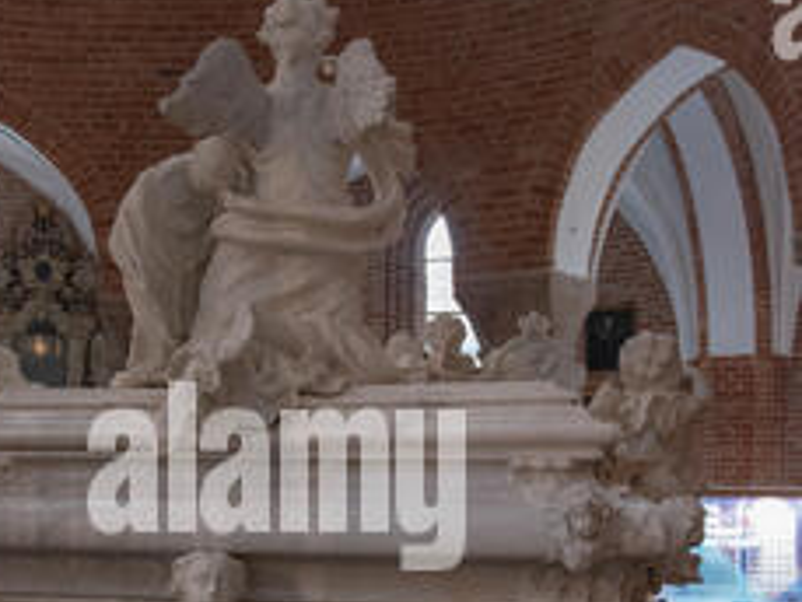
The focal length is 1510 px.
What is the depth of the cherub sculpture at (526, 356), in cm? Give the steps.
Endpoints: (481, 372), (583, 372)
Actual size ~ 33.6 cm
Apparent size = 583 - 481 = 102 px
Distance = focal length * actual size / apparent size = 1510 * 33.6 / 102 = 497.4 cm
